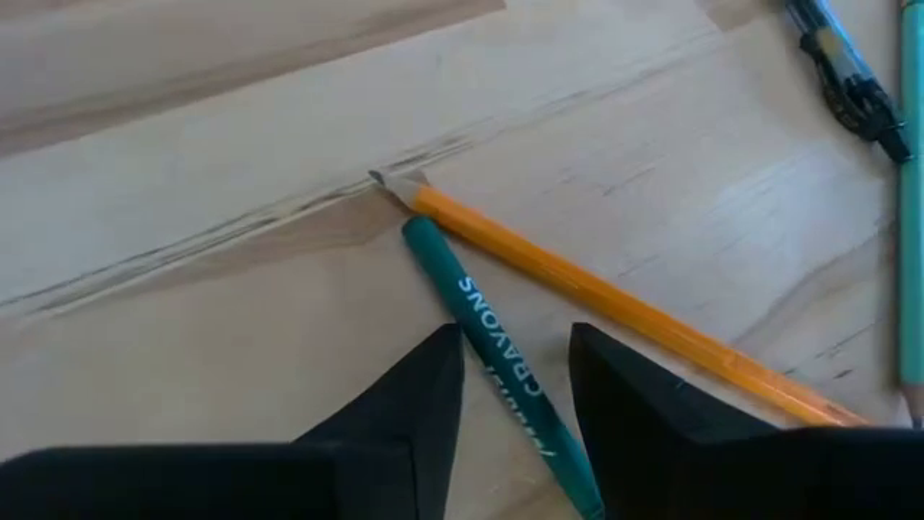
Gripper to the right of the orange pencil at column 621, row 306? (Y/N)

N.

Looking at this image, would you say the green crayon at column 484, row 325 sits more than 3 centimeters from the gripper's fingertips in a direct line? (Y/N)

N.

